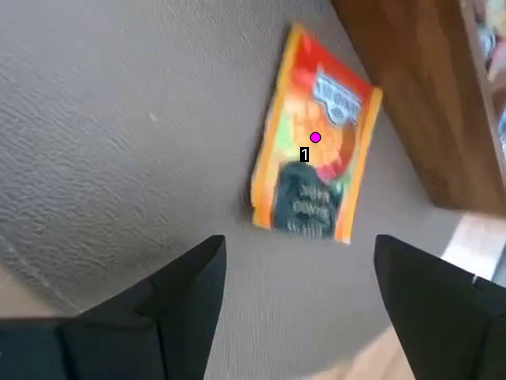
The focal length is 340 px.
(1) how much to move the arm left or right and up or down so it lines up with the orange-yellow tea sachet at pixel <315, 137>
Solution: right 0.7 cm; up 3.0 cm
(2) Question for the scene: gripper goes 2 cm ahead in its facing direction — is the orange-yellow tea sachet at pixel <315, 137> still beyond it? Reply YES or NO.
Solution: YES
